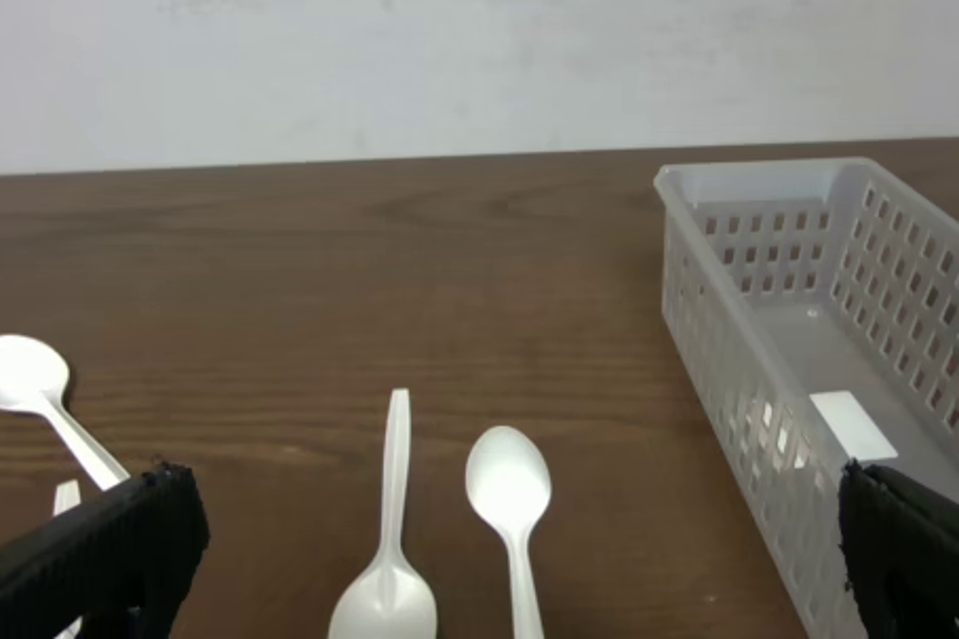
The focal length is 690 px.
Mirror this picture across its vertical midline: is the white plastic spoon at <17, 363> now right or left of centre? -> right
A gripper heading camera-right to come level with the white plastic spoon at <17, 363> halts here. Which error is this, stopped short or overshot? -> overshot
